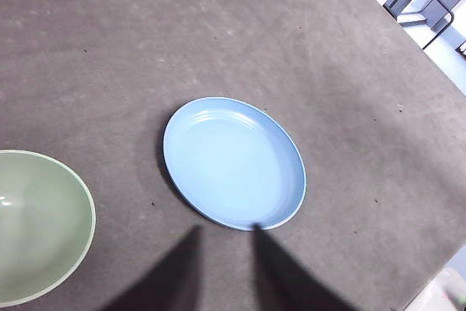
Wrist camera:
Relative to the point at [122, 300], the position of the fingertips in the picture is higher.
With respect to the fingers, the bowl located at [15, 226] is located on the left.
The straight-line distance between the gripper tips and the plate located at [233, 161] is 38 cm.
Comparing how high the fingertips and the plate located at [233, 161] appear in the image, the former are lower.
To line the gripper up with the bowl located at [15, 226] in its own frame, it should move 20 cm left and 13 cm down.
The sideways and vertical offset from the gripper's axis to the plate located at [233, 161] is 1 cm right and 13 cm down.
